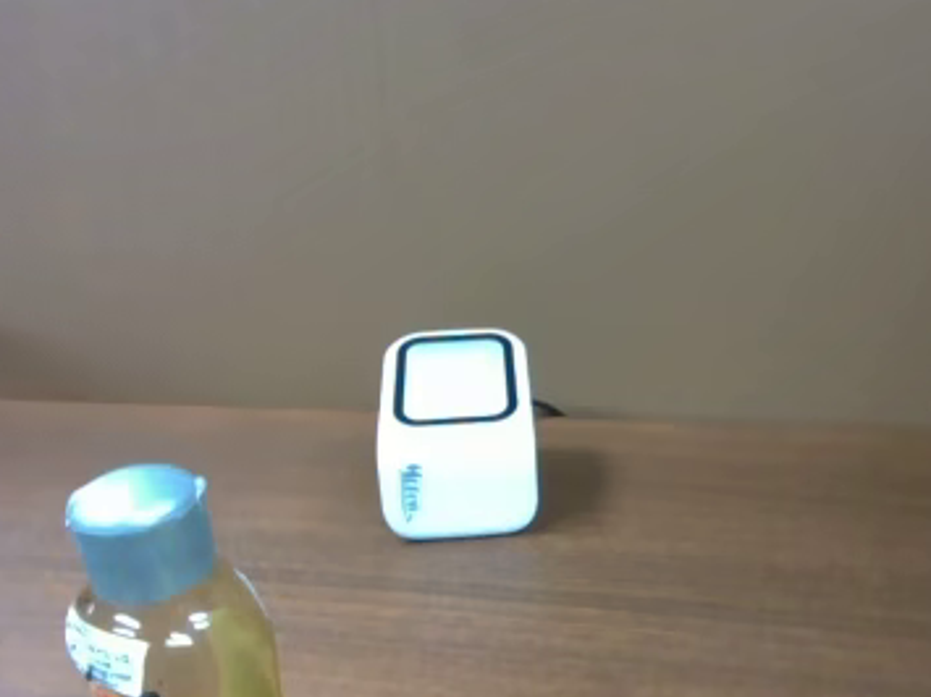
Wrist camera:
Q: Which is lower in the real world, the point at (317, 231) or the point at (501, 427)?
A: The point at (501, 427)
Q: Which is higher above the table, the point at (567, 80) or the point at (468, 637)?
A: The point at (567, 80)
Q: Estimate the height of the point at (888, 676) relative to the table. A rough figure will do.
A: 0 cm
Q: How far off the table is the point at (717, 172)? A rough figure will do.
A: 18 cm
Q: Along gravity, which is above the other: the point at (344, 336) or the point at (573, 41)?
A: The point at (573, 41)
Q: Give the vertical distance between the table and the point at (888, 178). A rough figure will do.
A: 17 cm
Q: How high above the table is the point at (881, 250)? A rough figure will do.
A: 13 cm
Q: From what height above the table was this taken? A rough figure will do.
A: 26 cm
